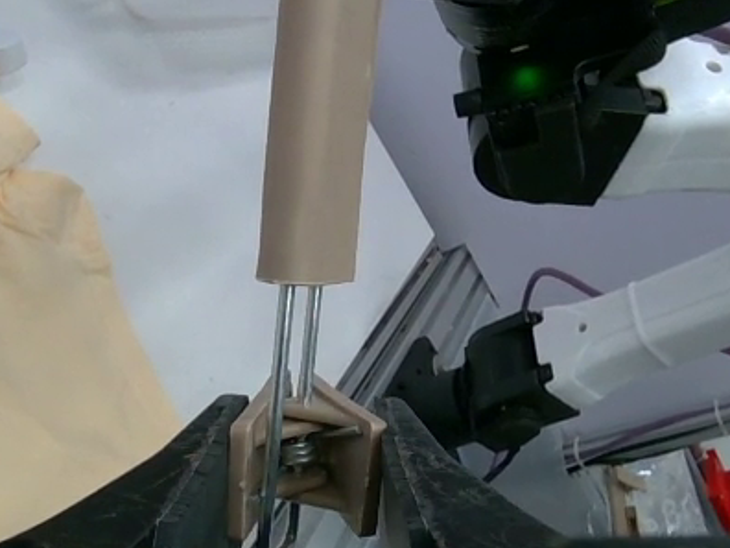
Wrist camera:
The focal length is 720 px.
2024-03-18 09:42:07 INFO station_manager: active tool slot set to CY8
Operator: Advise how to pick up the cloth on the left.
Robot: Pinch a fold and lift gently.
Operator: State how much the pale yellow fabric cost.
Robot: I can't tell what the fabric cost from a photo.
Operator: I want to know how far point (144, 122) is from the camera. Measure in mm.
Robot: 484
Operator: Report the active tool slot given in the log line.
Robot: The active tool slot is CY8.
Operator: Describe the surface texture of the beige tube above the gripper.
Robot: Smooth and plain.
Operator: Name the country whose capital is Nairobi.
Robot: Kenya
